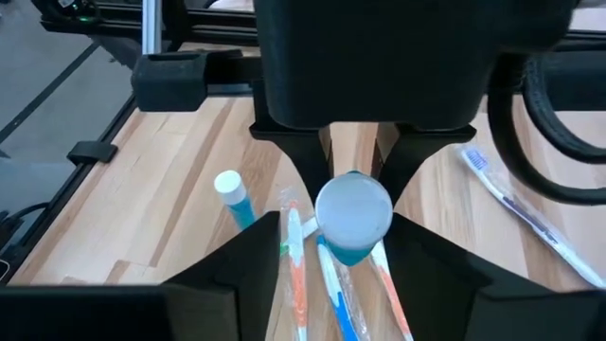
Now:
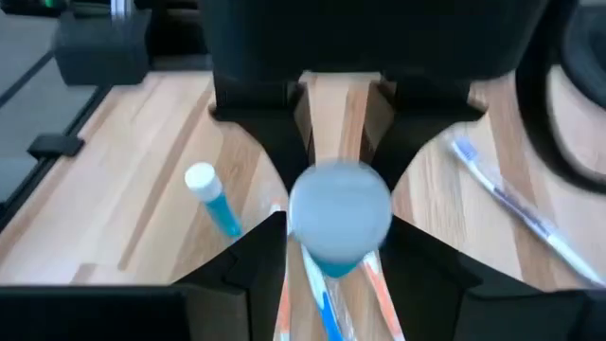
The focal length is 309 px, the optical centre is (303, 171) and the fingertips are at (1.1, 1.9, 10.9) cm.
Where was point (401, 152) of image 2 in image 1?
[406, 164]
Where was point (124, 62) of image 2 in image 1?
[185, 92]
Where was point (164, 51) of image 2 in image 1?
[214, 81]
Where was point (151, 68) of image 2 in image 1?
[206, 96]
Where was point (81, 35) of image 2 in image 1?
[155, 73]
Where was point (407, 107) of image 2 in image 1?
[409, 131]
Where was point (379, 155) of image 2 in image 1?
[386, 167]
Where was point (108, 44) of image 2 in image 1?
[174, 79]
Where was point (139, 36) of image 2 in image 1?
[199, 74]
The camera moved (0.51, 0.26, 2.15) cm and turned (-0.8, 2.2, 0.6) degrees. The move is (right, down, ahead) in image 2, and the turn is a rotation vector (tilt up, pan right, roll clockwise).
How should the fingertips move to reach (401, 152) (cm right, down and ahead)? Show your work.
Same point in image 1: (406, 164)
Lens distortion: small
With the camera's turn undone = (406, 164) rotated by (0.8, -2.2, -0.6) degrees = (393, 159)
Shift in x = 393 − 401 = -8 px, too small to triangulate
Depth by eye ≈ 10.9 cm
Right of the camera = (x − centre x) × depth / focal length = (401 − 303) × 10.9 / 309 = 3.5 cm
Down from the camera = (y − centre y) × depth / focal length = (152 − 171) × 10.9 / 309 = -0.7 cm
Offset = (right, down, depth) − fingertips = (3.5, -0.7, 10.9) − (1.1, 1.9, 10.9) = (2.4, -2.6, 0.0) cm
Between the fingers? no
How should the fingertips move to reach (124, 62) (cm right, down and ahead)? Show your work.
Same point in image 1: (185, 92)
Lens distortion: small
With the camera's turn undone = (185, 92) rotated by (0.8, -2.2, -0.6) degrees = (170, 87)
Shift in x = 170 − 124 = 46 px
Pixels from centre = 170 − 303 = -133 px
Depth = (focal length × move right − pixels from centre × move ahead) / shift = (309 × 0.51 − (-133) × 2.15) / 46 = (157.59 − (-285.95)) / 46 = 443.54 / 46 = 9.6 cm
Right of the camera = (x − centre x) × depth / focal length = (124 − 303) × 9.6 / 309 = -5.6 cm
Down from the camera = (y − centre y) × depth / focal length = (62 − 171) × 9.6 / 309 = -3.4 cm
Offset = (right, down, depth) − fingertips = (-5.6, -3.4, 9.6) − (1.1, 1.9, 10.9) = (-6.7, -5.3, -1.3) cm
Between the fingers? no
